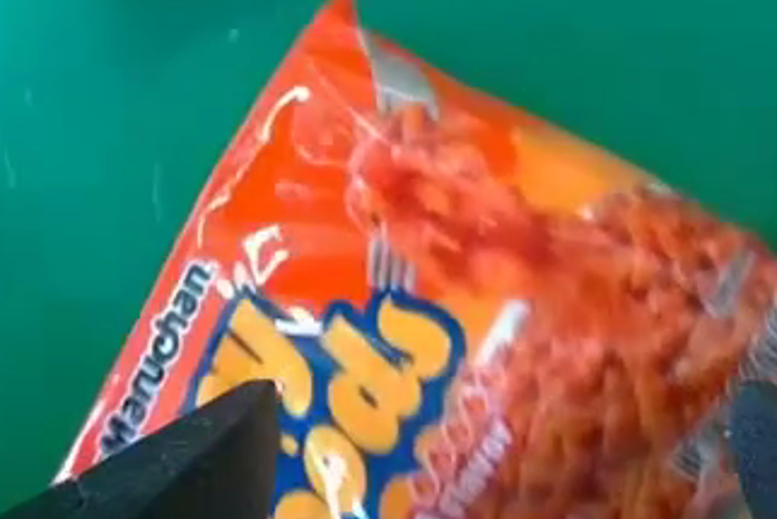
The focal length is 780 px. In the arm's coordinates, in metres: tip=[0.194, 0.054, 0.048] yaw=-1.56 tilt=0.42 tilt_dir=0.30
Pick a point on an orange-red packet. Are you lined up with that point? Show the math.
Orange-red packet: pixel (507, 317)
Going straight down, the gripper lands at: (511, 404)
Error right in the picture ≈ -0.001 m
Error up in the picture ≈ 0.014 m
Picture right, in the arm's axes = (cos(yaw), sin(yaw)) = (cos(-1.56), sin(-1.56)) = (0.011, -1.000)
Picture up, in the arm's axes = (-sin(yaw), cos(yaw)) = (1.000, 0.011)
Move = error right * picture right + error up * picture up = -0.001 * (0.011, -1.000) + 0.014 * (1.000, 0.011) = (0.014, 0.001) m
New position = tip + move = (0.194, 0.054) + (0.014, 0.001) = (0.208, 0.055) m
Length of the move = sqrt(0.014^2 + 0.001^2) = 0.014 m
Lined up (within 0.02 m)? 0.014 < 0.02, so yes
